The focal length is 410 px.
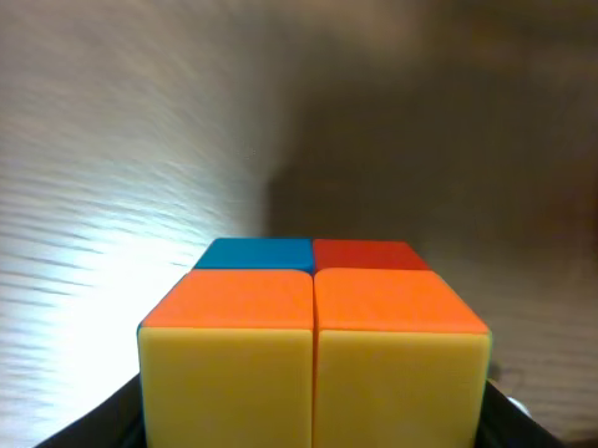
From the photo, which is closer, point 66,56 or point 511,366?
point 66,56

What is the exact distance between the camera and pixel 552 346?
0.145m

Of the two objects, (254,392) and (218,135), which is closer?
(254,392)

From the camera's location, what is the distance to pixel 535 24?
12.0cm

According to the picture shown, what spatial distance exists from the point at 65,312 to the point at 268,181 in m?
0.079

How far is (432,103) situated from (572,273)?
0.259 feet

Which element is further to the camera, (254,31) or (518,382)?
(518,382)

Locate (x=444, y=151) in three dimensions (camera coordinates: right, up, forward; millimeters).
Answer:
(46, 23, 127)

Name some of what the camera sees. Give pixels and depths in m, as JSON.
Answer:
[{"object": "small puzzle cube", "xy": [313, 336], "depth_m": 0.059}]

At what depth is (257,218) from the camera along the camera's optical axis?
12.9 cm

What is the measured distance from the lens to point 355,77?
121 millimetres

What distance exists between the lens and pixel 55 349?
0.443 ft

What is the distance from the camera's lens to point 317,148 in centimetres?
12.5

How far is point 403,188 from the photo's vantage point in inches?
5.09

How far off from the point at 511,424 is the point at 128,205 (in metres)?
0.113

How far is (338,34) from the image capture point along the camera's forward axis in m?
0.118

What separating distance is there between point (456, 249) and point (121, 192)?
0.110 metres

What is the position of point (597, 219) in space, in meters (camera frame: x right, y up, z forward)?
(0.103, 0.002, 0.135)
